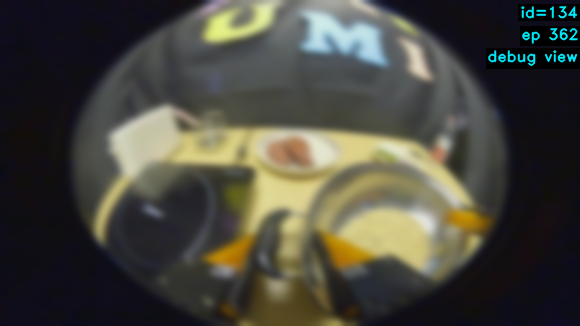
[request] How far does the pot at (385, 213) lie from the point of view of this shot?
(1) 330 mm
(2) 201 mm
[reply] (2) 201 mm
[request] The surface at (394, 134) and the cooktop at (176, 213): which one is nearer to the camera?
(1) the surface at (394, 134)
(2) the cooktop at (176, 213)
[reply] (2) the cooktop at (176, 213)
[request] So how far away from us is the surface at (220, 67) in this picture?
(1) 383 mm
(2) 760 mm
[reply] (1) 383 mm
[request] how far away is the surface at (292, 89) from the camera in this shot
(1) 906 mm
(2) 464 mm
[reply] (2) 464 mm
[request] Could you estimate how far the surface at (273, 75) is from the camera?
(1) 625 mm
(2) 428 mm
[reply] (2) 428 mm
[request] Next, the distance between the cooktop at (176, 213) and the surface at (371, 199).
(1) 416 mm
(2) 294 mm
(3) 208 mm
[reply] (2) 294 mm
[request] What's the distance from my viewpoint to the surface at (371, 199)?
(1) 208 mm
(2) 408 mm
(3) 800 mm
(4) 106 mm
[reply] (1) 208 mm
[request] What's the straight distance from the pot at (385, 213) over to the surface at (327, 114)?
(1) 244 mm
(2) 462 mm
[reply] (2) 462 mm
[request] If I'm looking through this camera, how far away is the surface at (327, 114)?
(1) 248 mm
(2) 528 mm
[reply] (2) 528 mm
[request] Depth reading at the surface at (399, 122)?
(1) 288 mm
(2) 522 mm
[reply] (2) 522 mm
